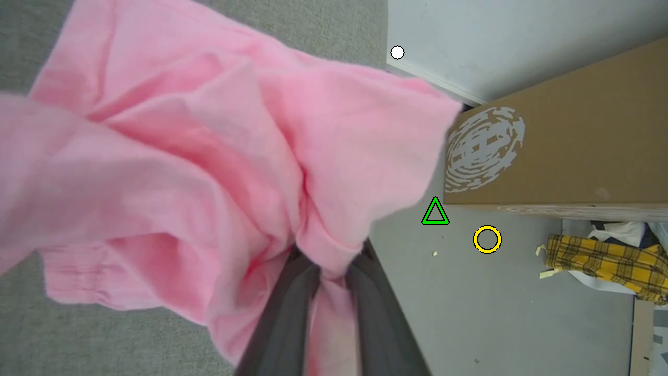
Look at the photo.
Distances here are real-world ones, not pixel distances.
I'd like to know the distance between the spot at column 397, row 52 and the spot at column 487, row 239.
56.6 cm
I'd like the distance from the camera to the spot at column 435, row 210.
67.1 cm
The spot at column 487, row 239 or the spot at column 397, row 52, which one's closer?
The spot at column 397, row 52
